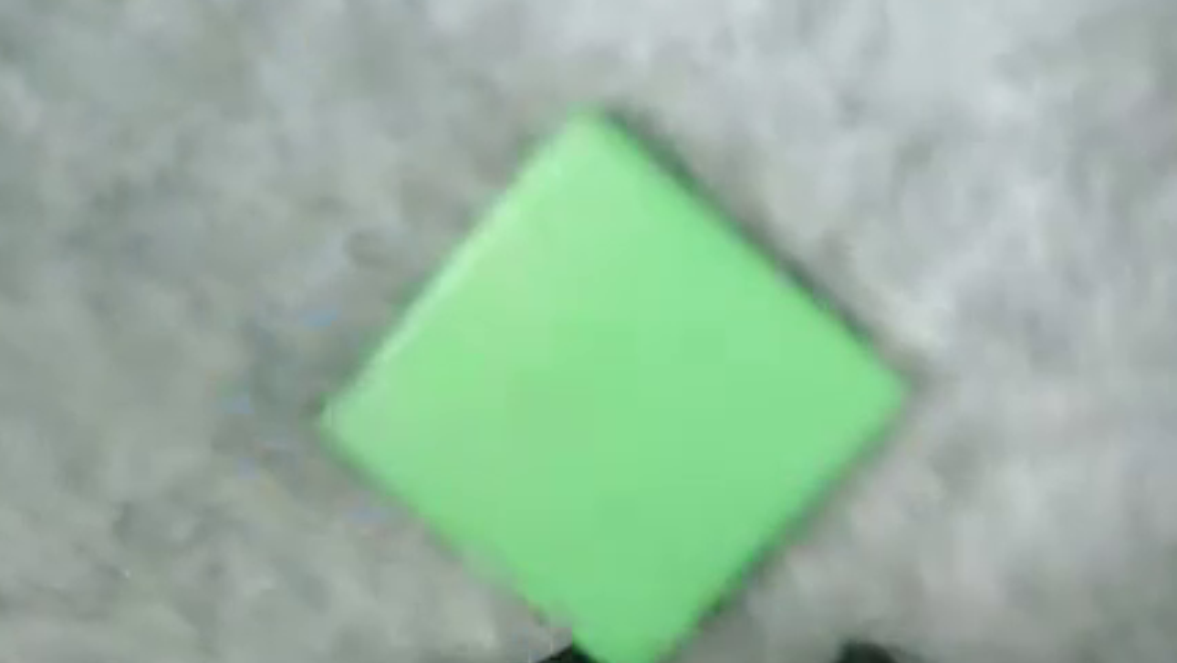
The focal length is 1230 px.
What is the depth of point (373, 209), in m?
0.099
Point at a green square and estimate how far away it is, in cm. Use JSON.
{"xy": [614, 387], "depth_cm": 9.7}
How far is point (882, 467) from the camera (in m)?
0.109
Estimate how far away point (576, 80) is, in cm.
9.7
